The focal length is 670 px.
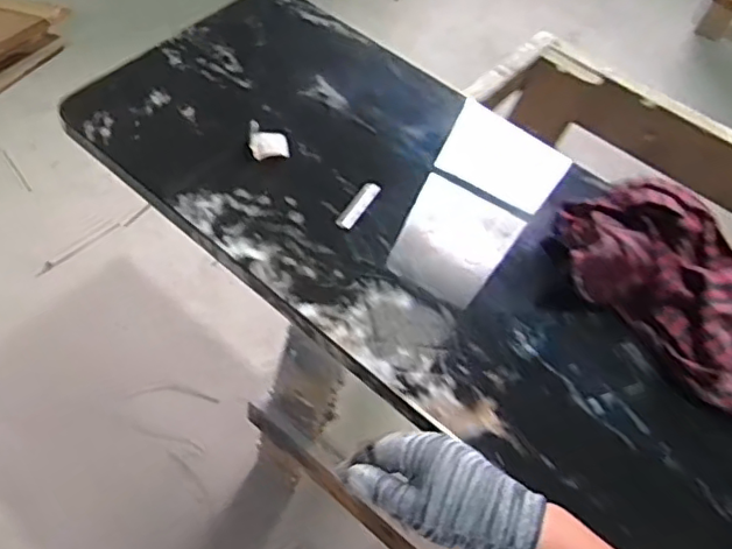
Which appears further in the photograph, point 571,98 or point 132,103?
point 571,98

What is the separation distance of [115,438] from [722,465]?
110.5 cm

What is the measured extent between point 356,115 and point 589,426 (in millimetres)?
468

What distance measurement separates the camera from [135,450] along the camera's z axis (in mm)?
1373

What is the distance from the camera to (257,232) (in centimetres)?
76.4

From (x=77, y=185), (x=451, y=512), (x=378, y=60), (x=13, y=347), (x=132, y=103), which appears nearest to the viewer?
(x=451, y=512)

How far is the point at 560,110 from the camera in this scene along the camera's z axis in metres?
1.152

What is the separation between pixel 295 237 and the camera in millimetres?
772

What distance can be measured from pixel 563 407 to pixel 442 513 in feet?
0.968

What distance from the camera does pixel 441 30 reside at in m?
2.565

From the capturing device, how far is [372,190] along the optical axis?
83.1cm

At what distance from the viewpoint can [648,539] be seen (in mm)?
681

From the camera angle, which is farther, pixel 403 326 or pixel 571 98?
pixel 571 98

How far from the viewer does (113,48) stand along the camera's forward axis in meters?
1.876

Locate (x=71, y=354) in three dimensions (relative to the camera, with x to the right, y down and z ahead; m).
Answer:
(-0.677, 0.186, 1.447)

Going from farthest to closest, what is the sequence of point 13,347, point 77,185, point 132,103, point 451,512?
1. point 77,185
2. point 13,347
3. point 132,103
4. point 451,512

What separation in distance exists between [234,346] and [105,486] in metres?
0.414

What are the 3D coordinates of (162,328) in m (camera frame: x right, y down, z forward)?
(-0.487, 0.128, 1.537)

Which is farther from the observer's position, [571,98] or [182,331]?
[182,331]

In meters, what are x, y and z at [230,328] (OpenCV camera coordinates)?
(-0.324, 0.126, 1.546)

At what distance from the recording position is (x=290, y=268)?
74.6 cm

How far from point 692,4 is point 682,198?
2.143 m

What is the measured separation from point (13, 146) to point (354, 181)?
1.299m
